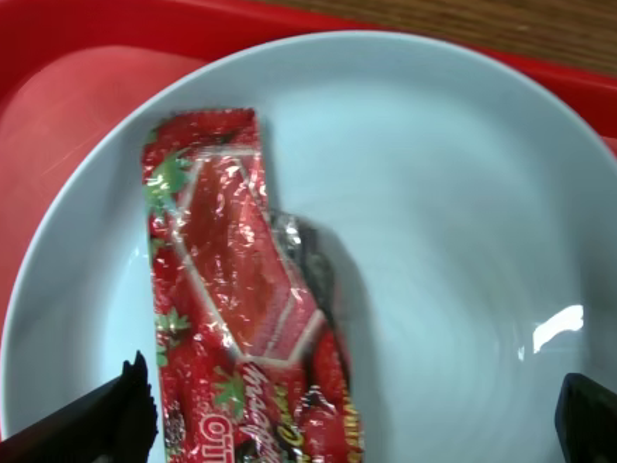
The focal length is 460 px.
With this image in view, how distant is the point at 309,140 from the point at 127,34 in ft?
0.190

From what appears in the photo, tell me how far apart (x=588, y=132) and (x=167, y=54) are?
0.406ft

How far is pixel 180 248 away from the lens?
117 millimetres

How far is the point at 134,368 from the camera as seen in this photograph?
0.136m

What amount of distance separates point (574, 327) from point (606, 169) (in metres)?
0.051

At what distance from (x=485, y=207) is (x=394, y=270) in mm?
35

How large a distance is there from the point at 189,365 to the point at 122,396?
0.095 ft

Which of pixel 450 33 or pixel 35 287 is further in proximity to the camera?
pixel 450 33

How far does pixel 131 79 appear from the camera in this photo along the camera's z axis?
137 mm

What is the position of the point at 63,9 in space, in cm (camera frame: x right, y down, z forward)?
(-6.3, -5.7, 12.5)

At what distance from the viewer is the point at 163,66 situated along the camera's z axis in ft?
0.450

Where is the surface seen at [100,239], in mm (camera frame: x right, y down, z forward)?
(-56, 2, 129)

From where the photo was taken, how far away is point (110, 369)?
13.6 cm

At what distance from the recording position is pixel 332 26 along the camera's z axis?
0.124 metres

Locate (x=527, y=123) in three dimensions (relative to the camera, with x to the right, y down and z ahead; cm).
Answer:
(6.5, -3.2, 12.9)

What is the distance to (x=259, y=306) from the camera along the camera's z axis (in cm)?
11.6

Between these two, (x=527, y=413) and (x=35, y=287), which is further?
(x=527, y=413)

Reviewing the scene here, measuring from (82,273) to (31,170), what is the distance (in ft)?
0.110

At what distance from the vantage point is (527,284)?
0.460 ft

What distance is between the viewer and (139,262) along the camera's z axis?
0.135m

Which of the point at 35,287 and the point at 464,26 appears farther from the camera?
the point at 464,26
